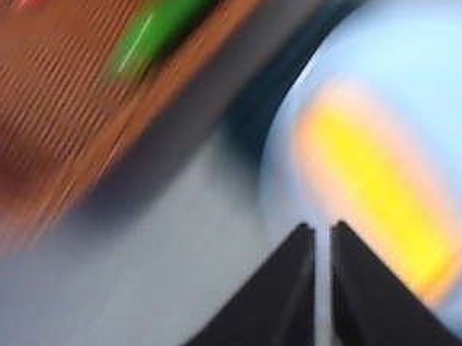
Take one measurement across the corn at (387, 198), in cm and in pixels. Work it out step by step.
Real size ≈ 13.6 cm
Opposite edges: (307, 106), (457, 277)
Size in the image = √((457 - 307)² + (277 - 106)²) = 227 px
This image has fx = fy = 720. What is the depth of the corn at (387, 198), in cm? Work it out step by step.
Distance = focal length × real size / size in the image = 720 × 13.6 / 227 = 43.1 cm
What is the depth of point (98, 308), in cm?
42.8
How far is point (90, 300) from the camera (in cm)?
43.0
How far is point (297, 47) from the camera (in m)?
0.511
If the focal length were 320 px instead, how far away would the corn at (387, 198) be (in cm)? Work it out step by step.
Distance = focal length × real size / size in the image = 320 × 13.6 / 227 = 19.2 cm
